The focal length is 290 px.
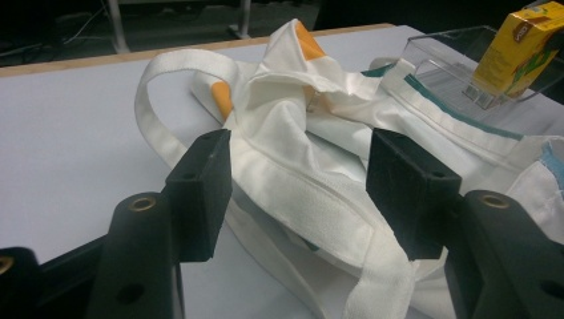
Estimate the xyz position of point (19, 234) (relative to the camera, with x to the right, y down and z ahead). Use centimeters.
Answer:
(-18.1, 5.2, 19.8)

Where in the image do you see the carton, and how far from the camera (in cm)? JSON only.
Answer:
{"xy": [522, 47], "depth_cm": 29.9}

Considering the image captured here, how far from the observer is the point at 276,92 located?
23.7cm

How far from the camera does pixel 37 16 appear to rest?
4.497 ft

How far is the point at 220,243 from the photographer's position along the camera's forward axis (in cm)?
22.2

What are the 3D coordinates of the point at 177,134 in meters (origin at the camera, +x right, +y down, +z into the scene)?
(-0.106, -0.025, 0.293)

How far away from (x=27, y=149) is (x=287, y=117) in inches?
9.00

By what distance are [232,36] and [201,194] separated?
2.073 meters

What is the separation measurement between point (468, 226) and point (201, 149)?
3.05 inches

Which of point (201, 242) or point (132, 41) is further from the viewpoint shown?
point (132, 41)

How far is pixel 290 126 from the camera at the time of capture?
0.198 metres

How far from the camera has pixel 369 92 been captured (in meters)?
0.303

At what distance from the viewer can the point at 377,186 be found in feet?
0.342

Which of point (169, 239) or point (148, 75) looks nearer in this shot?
point (169, 239)

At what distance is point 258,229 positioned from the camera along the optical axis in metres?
0.217

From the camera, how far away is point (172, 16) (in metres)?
1.974

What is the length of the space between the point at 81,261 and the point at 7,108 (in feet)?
1.018

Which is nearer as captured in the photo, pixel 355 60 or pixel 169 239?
pixel 169 239

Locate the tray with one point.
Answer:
(459,80)
